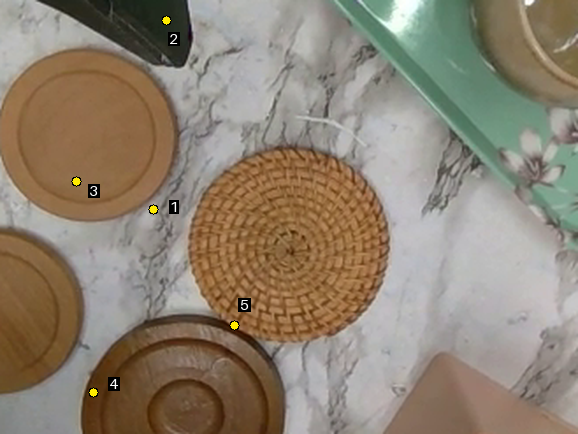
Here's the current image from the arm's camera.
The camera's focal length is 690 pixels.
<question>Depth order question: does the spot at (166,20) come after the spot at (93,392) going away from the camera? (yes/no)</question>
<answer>No.</answer>
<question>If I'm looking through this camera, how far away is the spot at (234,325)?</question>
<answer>15.2 inches.</answer>
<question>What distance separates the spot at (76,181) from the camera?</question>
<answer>14.5 inches.</answer>
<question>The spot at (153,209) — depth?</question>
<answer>14.9 inches.</answer>
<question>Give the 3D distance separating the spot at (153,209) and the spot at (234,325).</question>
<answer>3.0 inches.</answer>
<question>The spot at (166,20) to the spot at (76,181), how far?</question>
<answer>9.9 inches.</answer>
